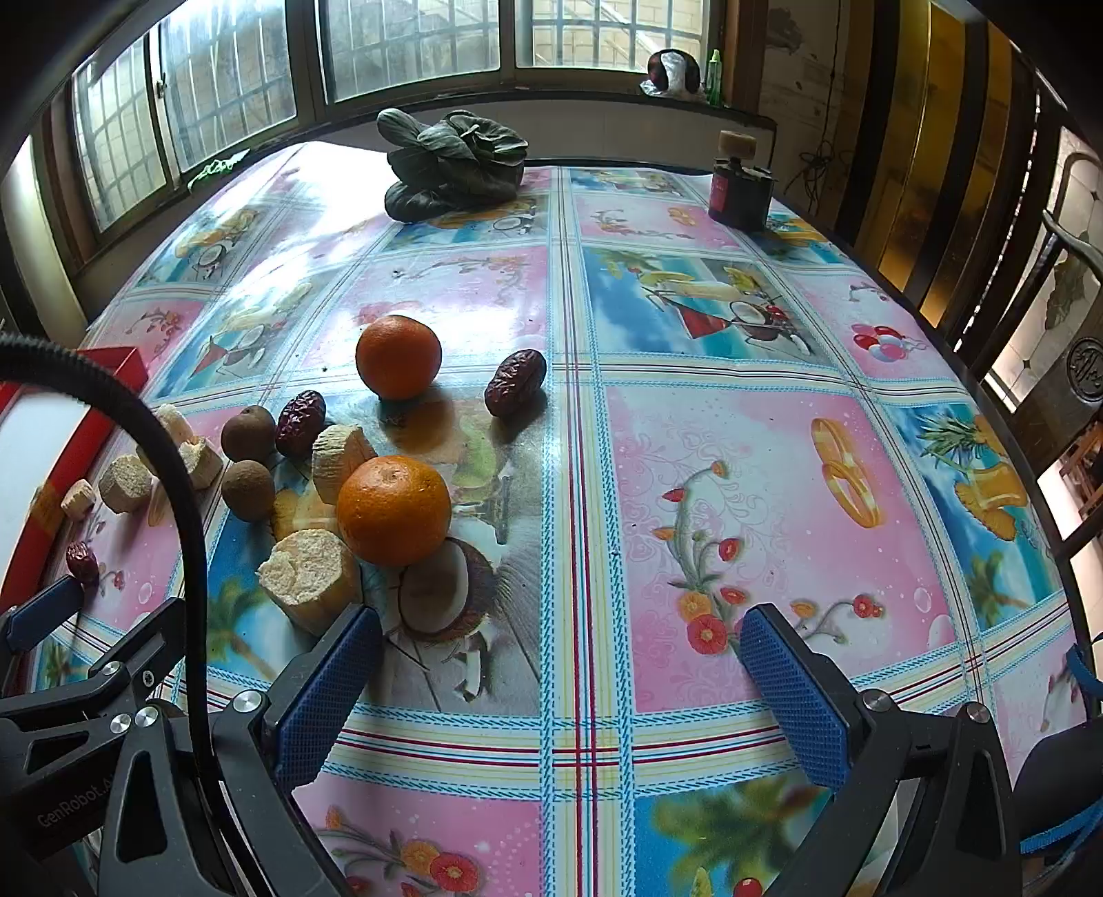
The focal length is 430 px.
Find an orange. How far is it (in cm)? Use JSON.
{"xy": [392, 506], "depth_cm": 10.8}
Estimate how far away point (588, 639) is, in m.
0.111
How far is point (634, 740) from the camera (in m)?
0.094
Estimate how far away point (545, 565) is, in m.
0.125
